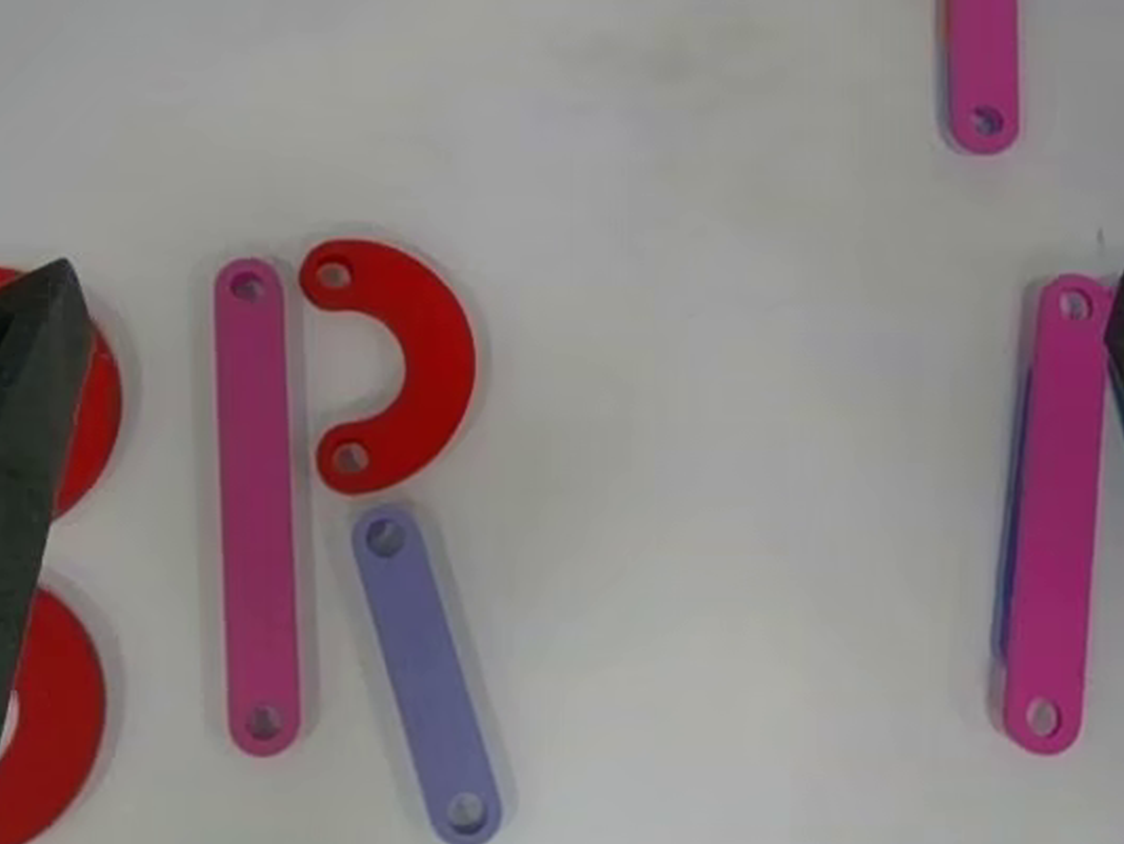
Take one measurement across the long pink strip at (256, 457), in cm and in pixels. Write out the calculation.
Actual size ~ 12.9 cm
Opposite edges: (250, 259), (265, 753)
Apparent size = sqrt((265 - 250)**2 + (753 - 259)**2) = 494 px
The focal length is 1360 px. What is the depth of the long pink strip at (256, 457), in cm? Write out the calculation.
Depth = focal length * actual size / apparent size = 1360 * 12.9 / 494 = 35.5 cm
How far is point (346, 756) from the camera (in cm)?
34.1
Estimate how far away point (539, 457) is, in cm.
36.5
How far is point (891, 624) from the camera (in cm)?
36.0
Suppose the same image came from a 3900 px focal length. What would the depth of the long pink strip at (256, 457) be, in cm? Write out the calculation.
Depth = focal length * actual size / apparent size = 3900 * 12.9 / 494 = 101.8 cm
